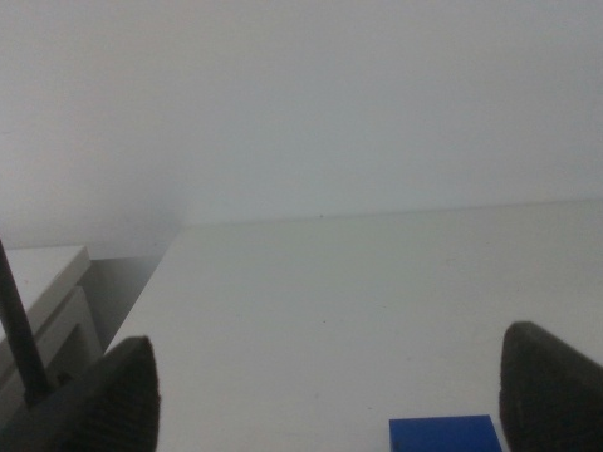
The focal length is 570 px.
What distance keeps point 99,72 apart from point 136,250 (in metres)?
0.207

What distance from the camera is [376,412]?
1.177ft

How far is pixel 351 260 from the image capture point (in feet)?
1.806

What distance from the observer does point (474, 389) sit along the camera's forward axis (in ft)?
1.207

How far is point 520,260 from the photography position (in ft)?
1.684

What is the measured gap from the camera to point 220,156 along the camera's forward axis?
2.046 ft

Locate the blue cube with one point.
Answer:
(444, 435)

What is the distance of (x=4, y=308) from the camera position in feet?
1.440

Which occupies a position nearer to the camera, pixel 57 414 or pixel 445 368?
pixel 57 414

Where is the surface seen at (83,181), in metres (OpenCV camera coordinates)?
(-0.244, -0.050, 0.649)

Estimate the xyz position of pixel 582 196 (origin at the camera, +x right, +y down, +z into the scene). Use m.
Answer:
(0.305, -0.032, 0.611)

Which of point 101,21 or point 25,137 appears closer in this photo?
point 101,21

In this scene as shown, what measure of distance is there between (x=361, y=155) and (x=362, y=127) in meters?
0.030

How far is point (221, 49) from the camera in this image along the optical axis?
575mm

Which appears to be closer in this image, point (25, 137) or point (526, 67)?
point (526, 67)

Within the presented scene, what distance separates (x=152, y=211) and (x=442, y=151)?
1.090 feet

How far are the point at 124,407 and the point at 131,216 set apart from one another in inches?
23.16

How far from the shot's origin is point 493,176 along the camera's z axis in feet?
1.998
